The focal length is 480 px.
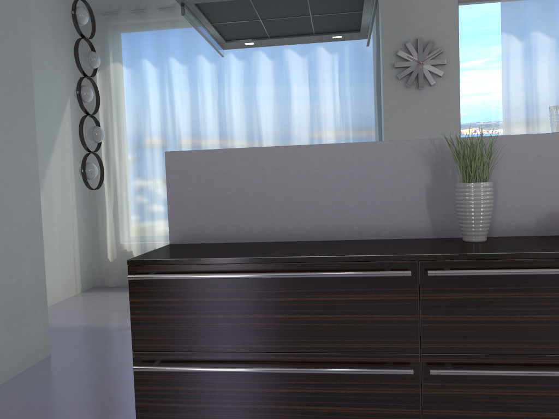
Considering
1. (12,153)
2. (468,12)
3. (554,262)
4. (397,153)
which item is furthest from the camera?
(468,12)

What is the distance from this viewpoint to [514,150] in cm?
212

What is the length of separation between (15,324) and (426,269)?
2559 millimetres

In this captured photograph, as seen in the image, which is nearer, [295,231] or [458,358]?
[458,358]

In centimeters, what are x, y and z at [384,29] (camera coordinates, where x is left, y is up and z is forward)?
(-107, 183, 492)

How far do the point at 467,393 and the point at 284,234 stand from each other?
3.27 ft

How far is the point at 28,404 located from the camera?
2.58 meters

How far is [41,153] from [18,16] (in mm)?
1866

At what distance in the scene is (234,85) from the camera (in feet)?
17.2

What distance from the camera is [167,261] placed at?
73.0 inches

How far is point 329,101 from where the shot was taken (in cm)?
510

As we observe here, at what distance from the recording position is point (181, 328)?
1.86m

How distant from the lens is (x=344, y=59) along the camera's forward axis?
5080 mm

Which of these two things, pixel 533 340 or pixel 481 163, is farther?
pixel 481 163

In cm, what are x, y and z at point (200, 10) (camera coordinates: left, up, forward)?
(41, 103, 251)

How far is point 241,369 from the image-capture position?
1.79 m

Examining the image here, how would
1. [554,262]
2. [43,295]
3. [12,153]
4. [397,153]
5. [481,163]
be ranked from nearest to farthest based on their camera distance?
[554,262], [481,163], [397,153], [12,153], [43,295]

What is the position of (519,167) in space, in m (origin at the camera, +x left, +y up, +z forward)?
(-1.05, 0.19, 2.12)

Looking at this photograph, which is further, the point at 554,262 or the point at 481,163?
the point at 481,163

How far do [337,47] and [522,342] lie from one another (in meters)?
3.97

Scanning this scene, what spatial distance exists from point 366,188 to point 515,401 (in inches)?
40.1

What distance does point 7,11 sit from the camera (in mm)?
3028

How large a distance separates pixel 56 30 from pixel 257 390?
468 cm
